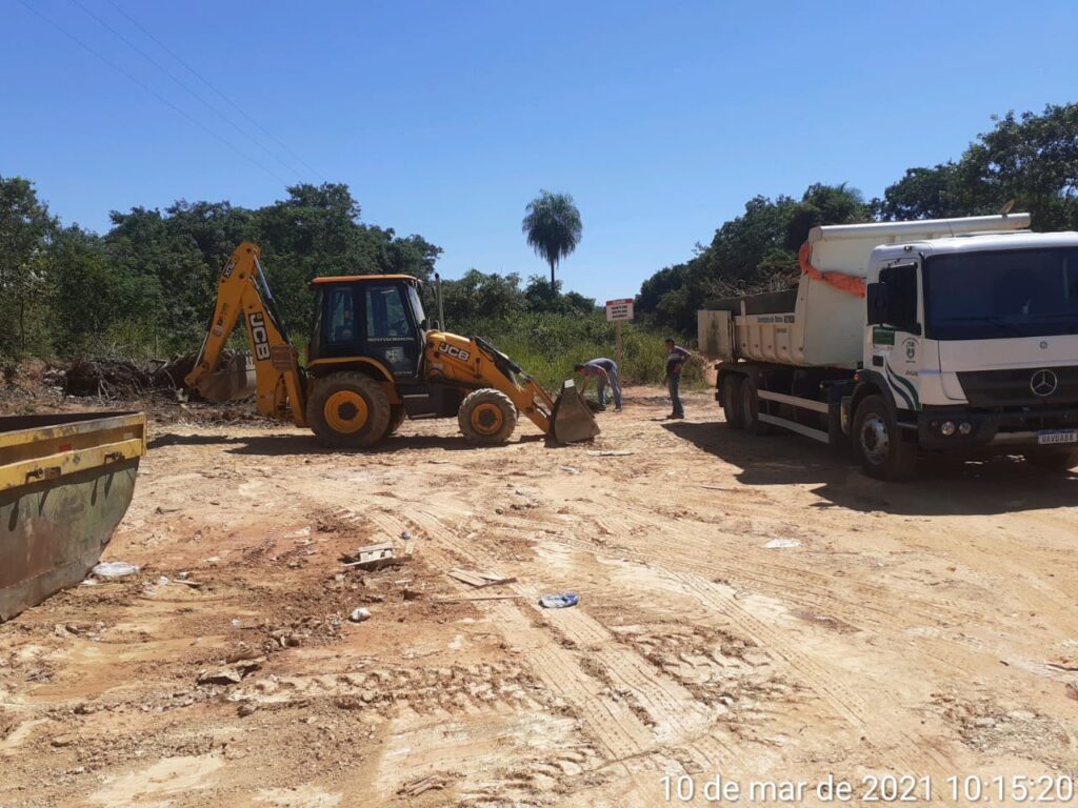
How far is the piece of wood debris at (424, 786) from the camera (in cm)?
331.8
